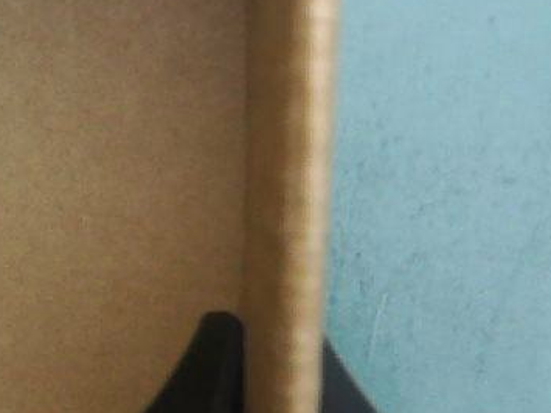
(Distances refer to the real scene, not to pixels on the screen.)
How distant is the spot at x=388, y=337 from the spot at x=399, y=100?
9.6 centimeters
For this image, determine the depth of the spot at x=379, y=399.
29.2 centimeters
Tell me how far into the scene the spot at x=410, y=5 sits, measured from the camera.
32.5 centimeters
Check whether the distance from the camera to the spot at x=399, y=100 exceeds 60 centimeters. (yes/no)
no
